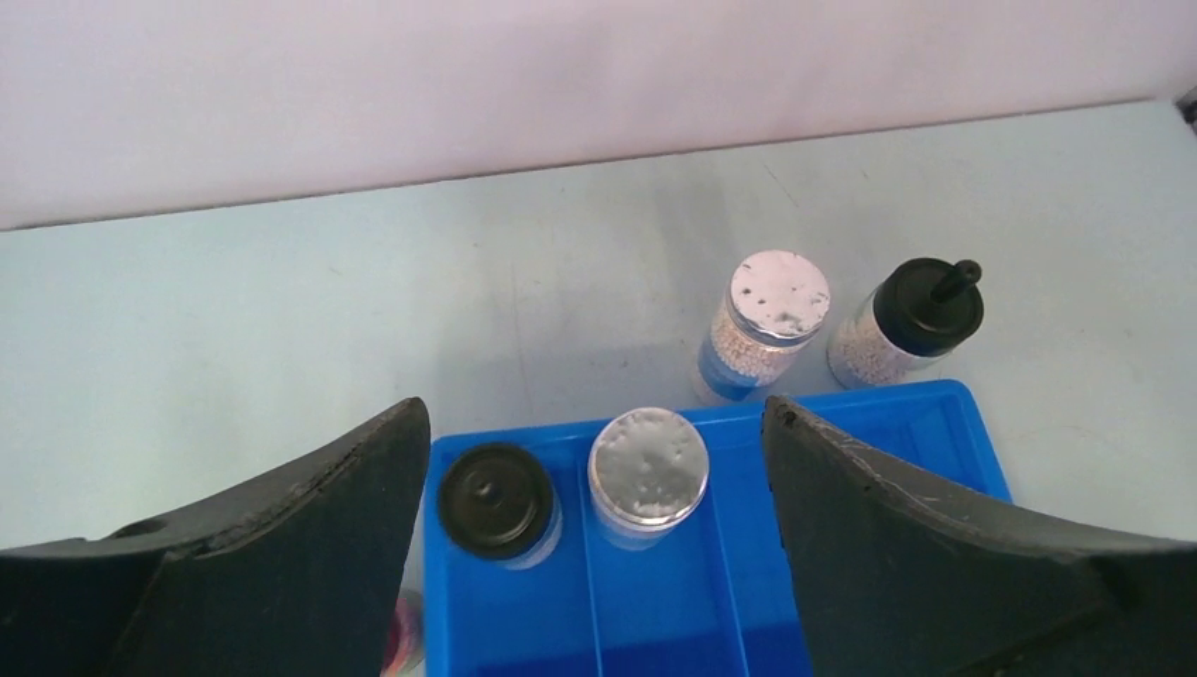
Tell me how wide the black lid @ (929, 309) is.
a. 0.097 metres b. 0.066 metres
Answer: b
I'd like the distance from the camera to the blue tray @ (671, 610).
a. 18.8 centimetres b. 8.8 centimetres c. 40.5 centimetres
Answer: c
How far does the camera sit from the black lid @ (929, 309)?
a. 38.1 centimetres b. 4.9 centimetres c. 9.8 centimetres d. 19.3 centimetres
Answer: a
